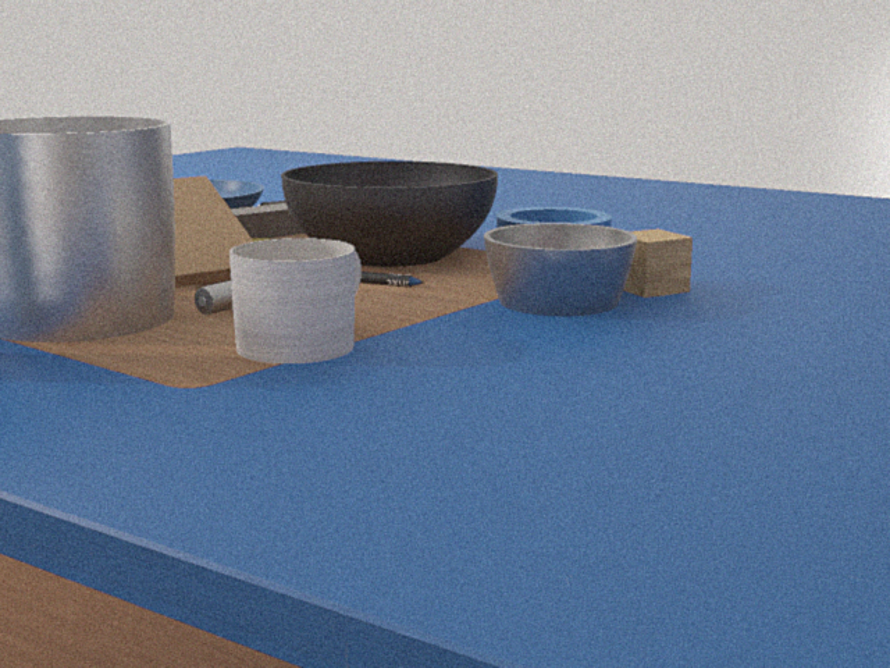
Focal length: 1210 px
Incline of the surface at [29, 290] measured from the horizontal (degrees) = 86
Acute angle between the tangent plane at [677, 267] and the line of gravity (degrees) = 0
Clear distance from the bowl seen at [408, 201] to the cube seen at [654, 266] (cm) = 11.7
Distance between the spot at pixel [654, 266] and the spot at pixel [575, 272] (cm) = 9.3
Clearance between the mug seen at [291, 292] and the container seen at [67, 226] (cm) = 6.6
